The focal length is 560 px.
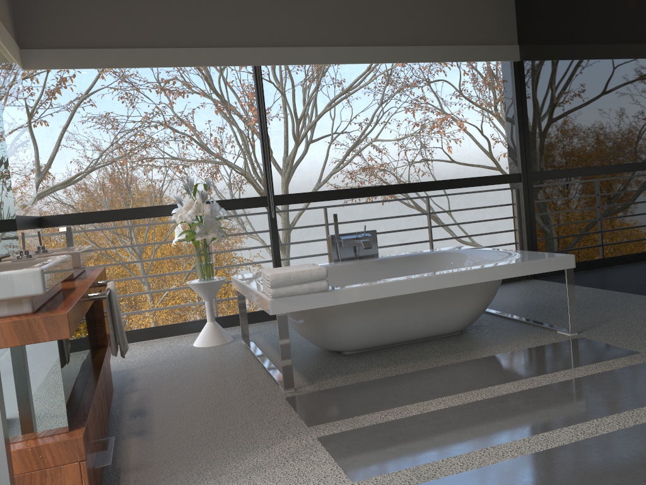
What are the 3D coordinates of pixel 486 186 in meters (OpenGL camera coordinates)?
(2.15, 0.66, -7.38)

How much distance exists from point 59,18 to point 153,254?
1335 inches

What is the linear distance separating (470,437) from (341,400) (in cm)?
73

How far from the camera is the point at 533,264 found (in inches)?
134

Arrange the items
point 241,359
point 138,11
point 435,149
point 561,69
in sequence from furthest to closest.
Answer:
1. point 435,149
2. point 561,69
3. point 138,11
4. point 241,359

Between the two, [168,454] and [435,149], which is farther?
[435,149]

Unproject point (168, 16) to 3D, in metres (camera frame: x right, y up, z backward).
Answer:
(-1.25, 1.78, -4.51)

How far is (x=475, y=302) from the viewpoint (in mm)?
3589

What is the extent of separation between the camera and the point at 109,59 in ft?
14.3

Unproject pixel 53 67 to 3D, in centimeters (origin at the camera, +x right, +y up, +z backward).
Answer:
(-205, 129, -425)

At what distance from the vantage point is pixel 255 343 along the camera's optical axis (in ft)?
13.4

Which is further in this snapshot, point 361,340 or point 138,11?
point 138,11

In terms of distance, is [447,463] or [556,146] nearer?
[447,463]

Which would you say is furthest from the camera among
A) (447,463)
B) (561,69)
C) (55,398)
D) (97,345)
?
(561,69)

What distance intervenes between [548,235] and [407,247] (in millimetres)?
1824

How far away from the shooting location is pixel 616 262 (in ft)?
15.3

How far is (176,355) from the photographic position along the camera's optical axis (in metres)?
3.98

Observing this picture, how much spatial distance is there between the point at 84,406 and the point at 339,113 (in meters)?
5.24

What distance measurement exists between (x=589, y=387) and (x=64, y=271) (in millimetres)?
2369

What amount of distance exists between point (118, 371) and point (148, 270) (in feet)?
115

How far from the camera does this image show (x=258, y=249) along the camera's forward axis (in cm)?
635

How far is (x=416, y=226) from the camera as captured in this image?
6918 mm

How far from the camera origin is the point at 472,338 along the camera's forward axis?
3667 mm
